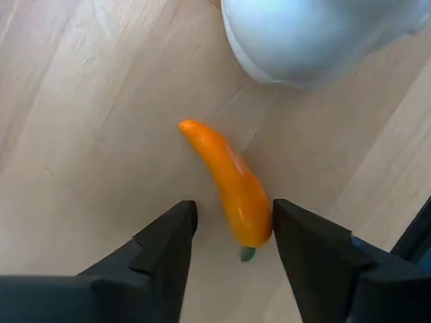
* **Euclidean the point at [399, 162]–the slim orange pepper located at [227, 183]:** 0.076 m
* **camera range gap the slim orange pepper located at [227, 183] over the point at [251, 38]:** 0.035 m
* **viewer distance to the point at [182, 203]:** 0.099 m
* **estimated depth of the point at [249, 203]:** 0.099 m
